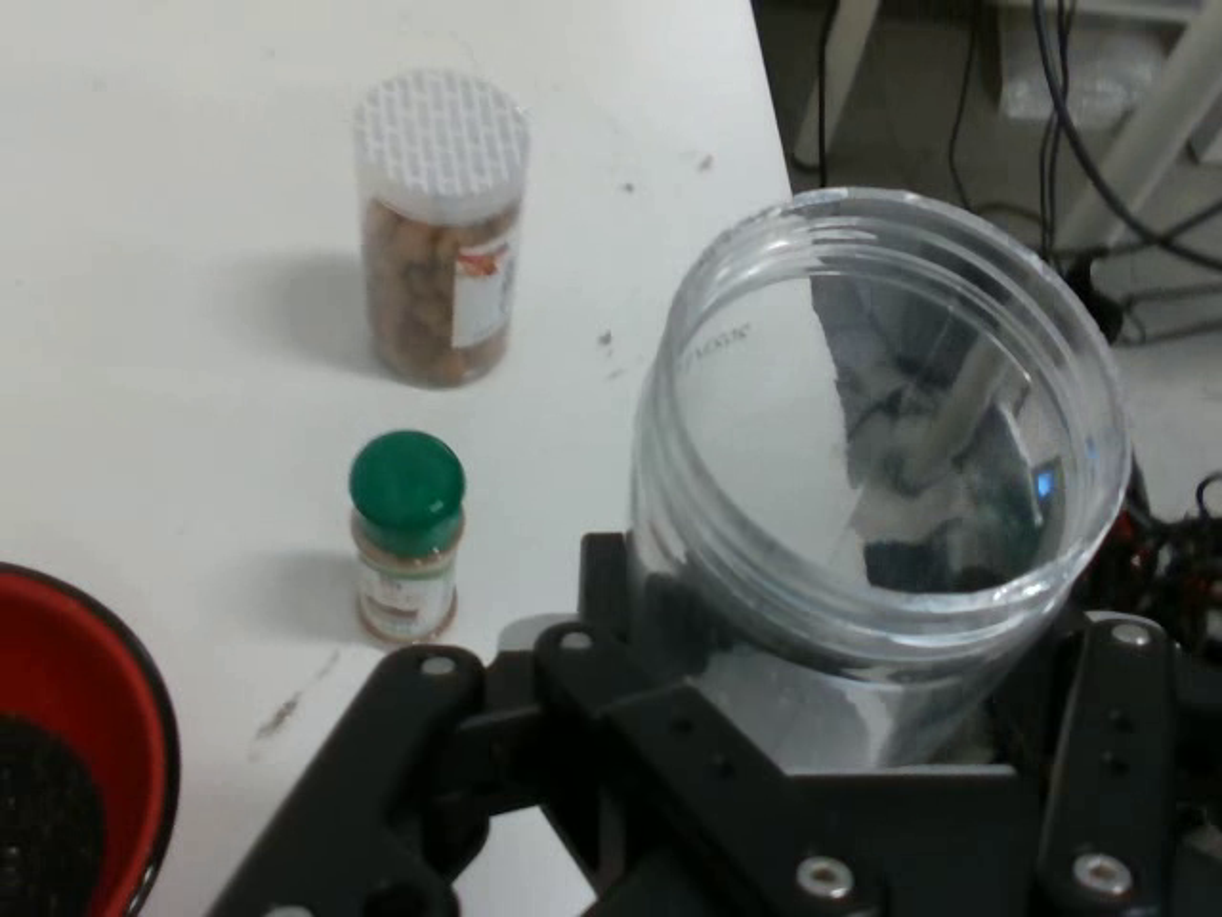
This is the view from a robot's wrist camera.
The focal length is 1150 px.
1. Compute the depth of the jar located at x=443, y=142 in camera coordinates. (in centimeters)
41.6
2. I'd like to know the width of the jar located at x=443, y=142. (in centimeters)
6.1
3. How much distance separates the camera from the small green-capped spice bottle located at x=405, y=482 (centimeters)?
36.1
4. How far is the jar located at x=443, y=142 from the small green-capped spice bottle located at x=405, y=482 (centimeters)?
13.3
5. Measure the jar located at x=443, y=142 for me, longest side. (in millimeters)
132
